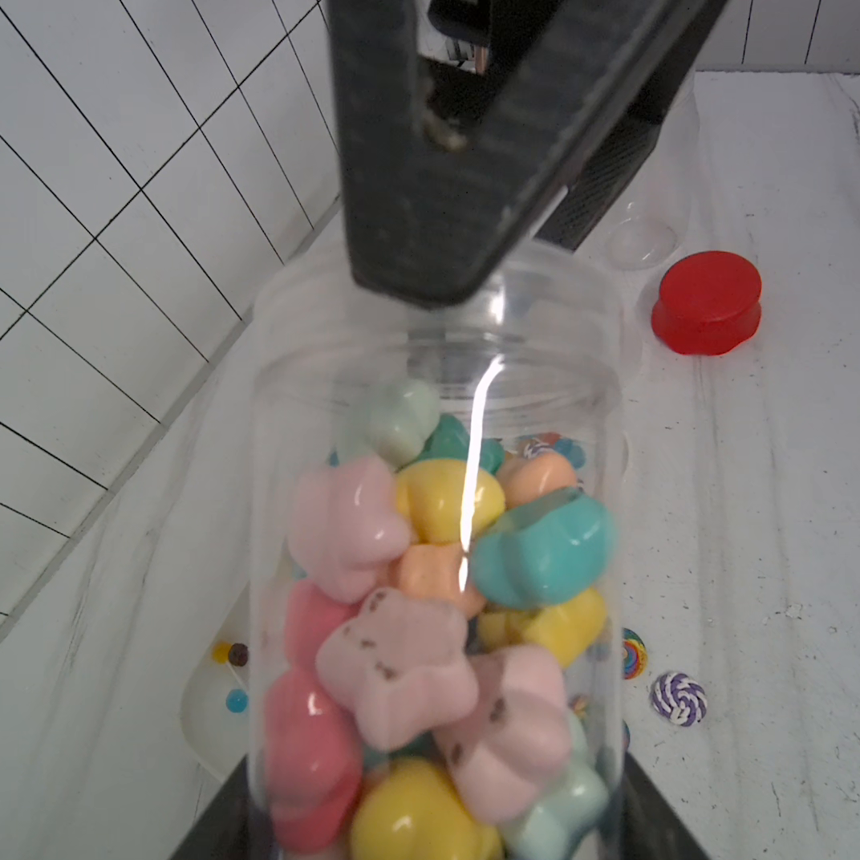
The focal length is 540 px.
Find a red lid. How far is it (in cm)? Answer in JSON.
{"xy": [704, 318], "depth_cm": 36.3}
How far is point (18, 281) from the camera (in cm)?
41.5
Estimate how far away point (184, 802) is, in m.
0.337
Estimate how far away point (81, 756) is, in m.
0.371
